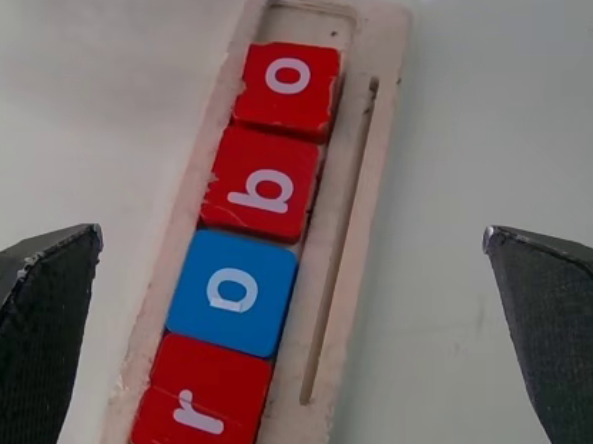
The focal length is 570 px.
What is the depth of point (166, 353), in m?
0.152
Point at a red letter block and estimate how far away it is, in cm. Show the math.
Pixel: (290, 78)
Opposite edges: (244, 76), (336, 97)
Size in the image = sqrt((336 - 244)^2 + (97 - 76)^2) = 94 px
Physical size: about 3.0 cm
Distance from the camera = focal length * physical size / size in the image = 570 * 3.0 / 94 = 18.2 cm
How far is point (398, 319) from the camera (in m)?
0.160
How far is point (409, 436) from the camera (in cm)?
14.8
